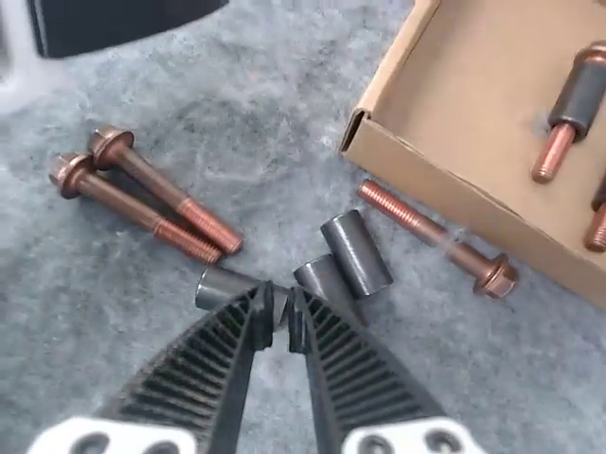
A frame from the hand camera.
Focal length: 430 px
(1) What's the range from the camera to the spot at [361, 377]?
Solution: 3.6 inches
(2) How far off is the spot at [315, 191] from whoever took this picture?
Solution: 7.6 inches
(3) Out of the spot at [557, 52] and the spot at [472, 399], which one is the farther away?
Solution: the spot at [557, 52]
